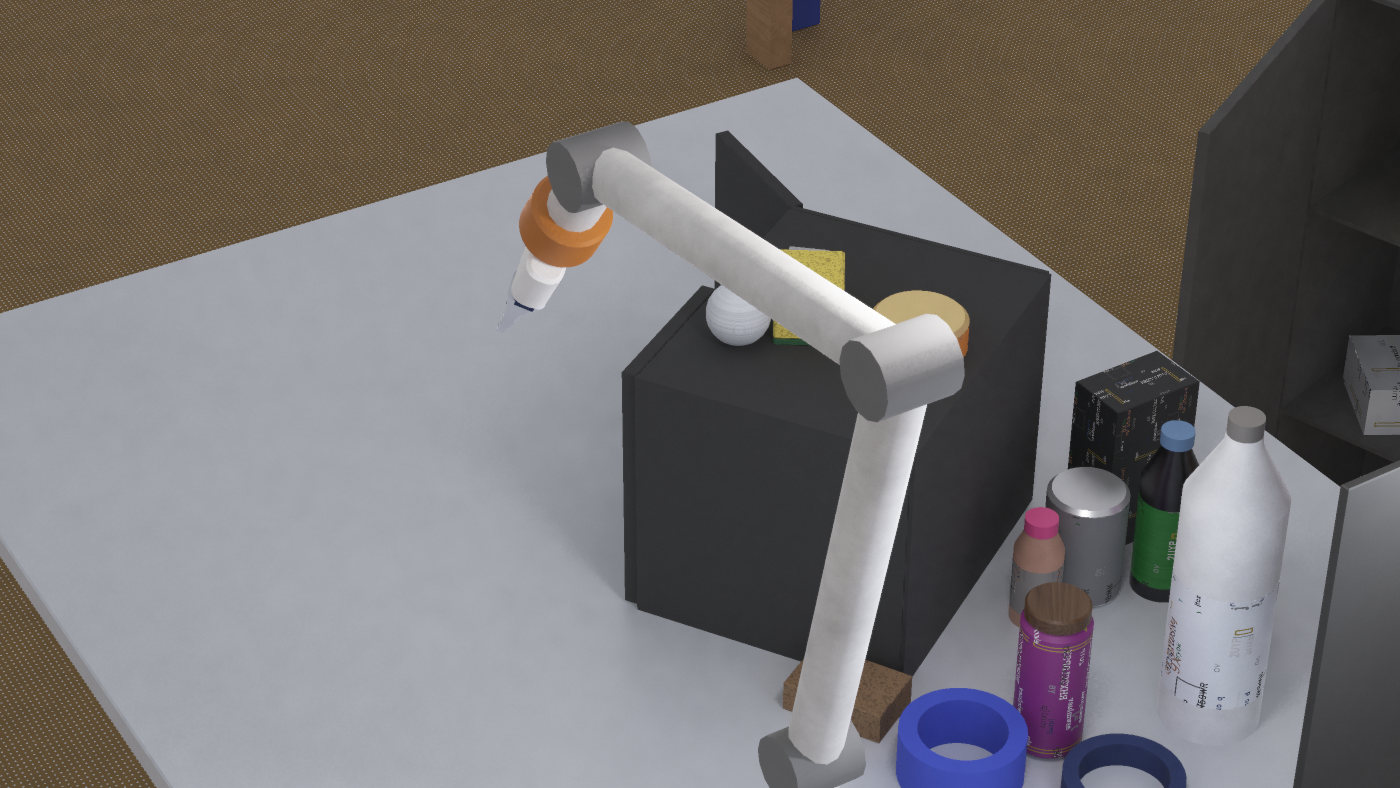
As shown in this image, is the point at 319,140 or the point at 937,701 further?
the point at 319,140

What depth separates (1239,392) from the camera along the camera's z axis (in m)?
3.741

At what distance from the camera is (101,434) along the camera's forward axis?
2867 millimetres

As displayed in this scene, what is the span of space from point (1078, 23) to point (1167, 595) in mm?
3053

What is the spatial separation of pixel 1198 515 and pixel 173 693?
2.926 feet

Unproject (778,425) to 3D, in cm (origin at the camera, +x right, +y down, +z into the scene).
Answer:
(6.6, 2.6, 245.7)

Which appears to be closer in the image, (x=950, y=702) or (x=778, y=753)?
(x=778, y=753)

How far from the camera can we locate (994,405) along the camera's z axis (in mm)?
2584

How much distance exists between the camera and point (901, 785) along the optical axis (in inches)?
96.50

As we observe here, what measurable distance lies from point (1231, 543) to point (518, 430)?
0.791 m

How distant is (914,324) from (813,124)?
1502 millimetres

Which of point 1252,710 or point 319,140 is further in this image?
point 319,140

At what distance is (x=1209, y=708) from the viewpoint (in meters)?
2.475

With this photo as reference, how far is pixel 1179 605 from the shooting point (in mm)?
2443

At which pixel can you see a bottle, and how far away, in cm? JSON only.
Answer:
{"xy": [1035, 558], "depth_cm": 257.9}

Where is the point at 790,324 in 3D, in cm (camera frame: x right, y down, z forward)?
(6.1, -4.7, 197.5)

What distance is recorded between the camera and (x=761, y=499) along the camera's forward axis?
2.509 m

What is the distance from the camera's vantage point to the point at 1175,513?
2600mm
